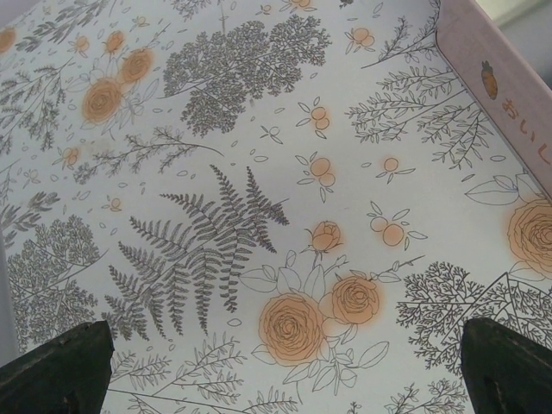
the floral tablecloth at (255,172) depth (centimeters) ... 24.8
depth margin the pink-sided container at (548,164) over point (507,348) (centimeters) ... 10.0
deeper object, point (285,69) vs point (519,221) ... point (285,69)
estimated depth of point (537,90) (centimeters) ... 15.5
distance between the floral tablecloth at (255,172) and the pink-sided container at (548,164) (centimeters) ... 16.1
